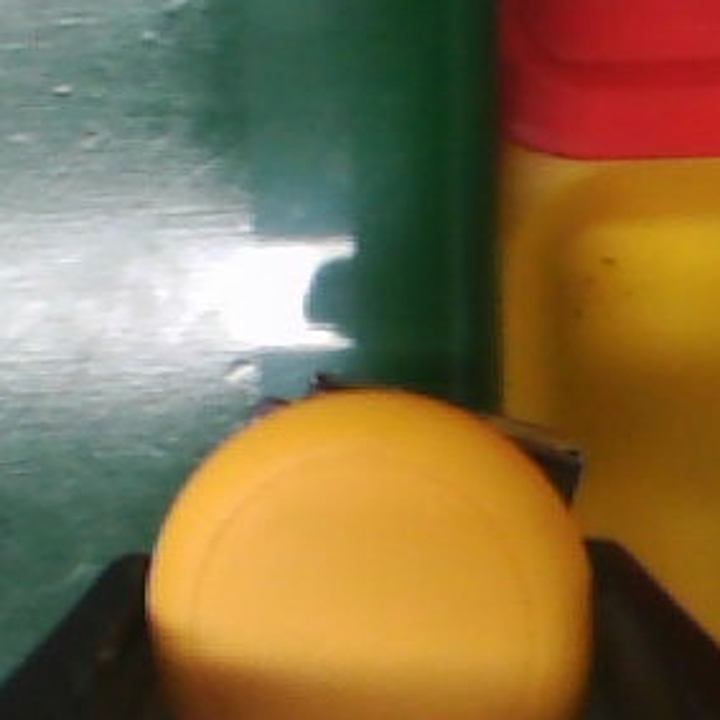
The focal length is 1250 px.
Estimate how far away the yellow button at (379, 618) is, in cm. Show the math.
Actual size ≈ 3.5 cm
Opposite edges: (151, 618), (588, 618)
Size in pixels = 588 - 151 = 437 px
Distance from the camera = focal length · actual size / size in pixels = 1250 · 3.5 / 437 = 10.0 cm
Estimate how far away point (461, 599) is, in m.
0.098
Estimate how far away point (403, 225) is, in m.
0.207
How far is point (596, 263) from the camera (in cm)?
27.6
